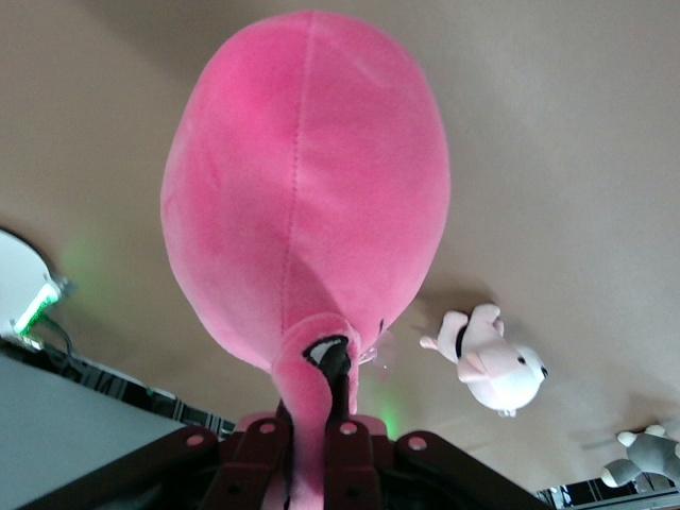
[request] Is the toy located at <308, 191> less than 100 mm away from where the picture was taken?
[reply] No
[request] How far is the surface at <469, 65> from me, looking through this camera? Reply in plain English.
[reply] It's about 401 mm away.
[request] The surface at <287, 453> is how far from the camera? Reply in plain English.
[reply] 121 mm, roughly.
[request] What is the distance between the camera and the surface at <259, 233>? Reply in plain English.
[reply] It's about 174 mm away.
